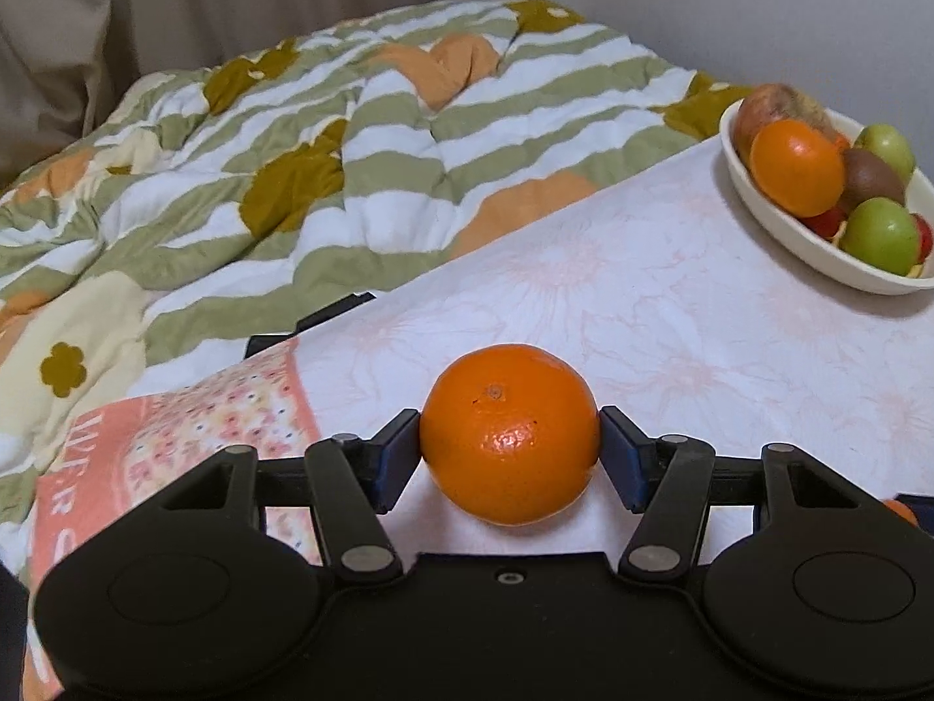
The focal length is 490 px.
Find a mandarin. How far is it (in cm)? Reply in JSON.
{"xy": [510, 423], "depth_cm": 12.9}
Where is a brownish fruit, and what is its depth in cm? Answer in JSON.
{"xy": [771, 102], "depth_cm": 25.7}
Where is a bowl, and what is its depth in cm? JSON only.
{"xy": [786, 228], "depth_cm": 23.7}
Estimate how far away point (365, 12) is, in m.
1.089
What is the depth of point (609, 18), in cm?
103.8
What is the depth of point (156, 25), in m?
0.759
